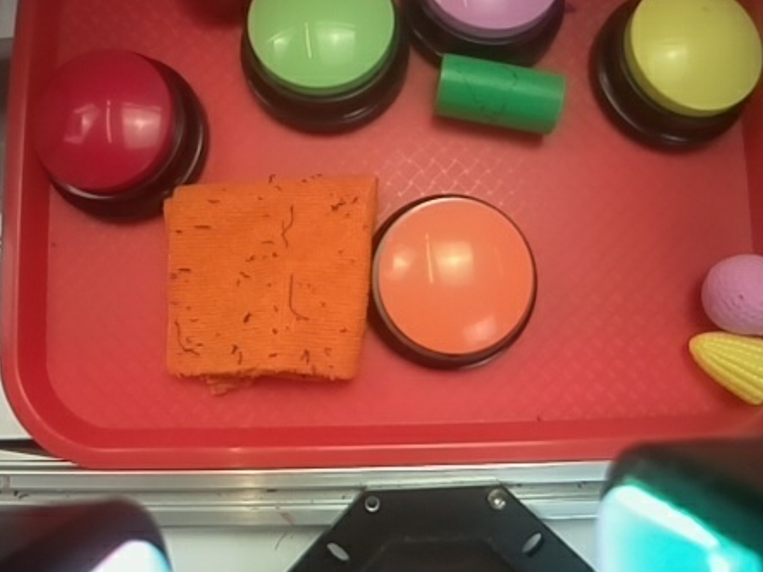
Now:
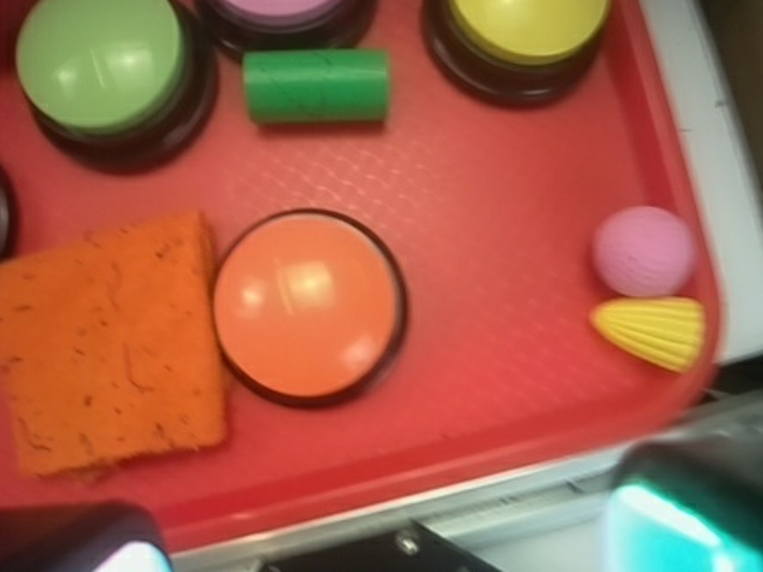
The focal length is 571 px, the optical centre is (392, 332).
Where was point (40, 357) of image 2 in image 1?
[207, 273]
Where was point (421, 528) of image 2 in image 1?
[507, 491]
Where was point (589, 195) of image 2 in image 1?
[706, 237]
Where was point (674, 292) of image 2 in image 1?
out of view
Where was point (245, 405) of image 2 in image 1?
[373, 353]
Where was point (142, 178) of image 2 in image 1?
[325, 140]
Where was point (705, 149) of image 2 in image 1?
out of view
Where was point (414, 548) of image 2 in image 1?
[502, 506]
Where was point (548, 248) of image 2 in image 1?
[661, 275]
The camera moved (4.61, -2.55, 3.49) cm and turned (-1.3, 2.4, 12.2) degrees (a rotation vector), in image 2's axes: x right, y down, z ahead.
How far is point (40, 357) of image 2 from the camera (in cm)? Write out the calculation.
Match in image 1: (207, 273)
Lens distortion: too large to triangulate
Depth ≈ 24.4 cm
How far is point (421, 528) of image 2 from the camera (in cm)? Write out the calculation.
Match in image 1: (507, 491)
Lens distortion: small
Corrected for the turn = (507, 491) rotated by (1.3, -2.4, -12.2) degrees = (511, 451)
Parallax in x = 511 - 421 = 90 px
Pixels from centre = 511 - 392 = 119 px
Depth = (focal length × move right - pixels from centre × move ahead) / parallax = (571 × 4.61 - 119 × 3.49) / 90 = (2632.31 - 415.31) / 90 = 2217 / 90 = 24.6 cm
